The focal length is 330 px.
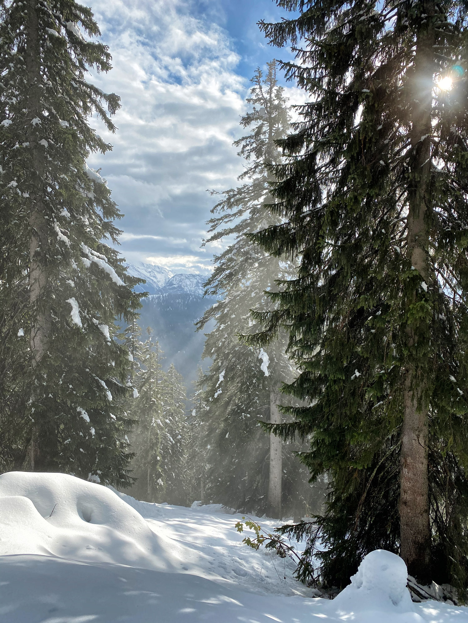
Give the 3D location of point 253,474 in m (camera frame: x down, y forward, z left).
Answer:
(7.94, 16.16, -0.97)

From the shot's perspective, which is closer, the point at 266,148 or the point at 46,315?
the point at 46,315

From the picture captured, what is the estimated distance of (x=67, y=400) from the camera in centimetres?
916

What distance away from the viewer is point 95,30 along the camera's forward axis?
390 inches

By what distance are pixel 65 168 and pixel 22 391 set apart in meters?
6.21

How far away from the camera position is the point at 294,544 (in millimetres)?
8688

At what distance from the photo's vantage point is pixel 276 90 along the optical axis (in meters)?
14.2

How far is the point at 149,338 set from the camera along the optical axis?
28.8 metres

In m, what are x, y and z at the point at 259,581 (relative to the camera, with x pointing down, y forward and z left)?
(4.39, 5.38, -0.41)

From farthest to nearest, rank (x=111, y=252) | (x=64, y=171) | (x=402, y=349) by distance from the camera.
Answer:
(x=111, y=252), (x=64, y=171), (x=402, y=349)

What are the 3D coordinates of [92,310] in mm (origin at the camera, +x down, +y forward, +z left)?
(-24, 9992, 4264)

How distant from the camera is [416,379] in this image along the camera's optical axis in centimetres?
435

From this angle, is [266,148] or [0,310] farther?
[266,148]

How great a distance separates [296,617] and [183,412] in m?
35.8

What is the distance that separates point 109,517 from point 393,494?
4583 mm

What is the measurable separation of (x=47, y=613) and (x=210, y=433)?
50.9ft

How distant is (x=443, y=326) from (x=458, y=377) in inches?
33.1

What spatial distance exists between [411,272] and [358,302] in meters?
0.78

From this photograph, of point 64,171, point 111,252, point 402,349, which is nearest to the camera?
point 402,349

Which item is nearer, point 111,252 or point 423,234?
point 423,234

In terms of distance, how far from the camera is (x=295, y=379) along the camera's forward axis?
6.00 m

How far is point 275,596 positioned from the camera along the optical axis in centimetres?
427

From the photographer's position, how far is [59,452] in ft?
30.3
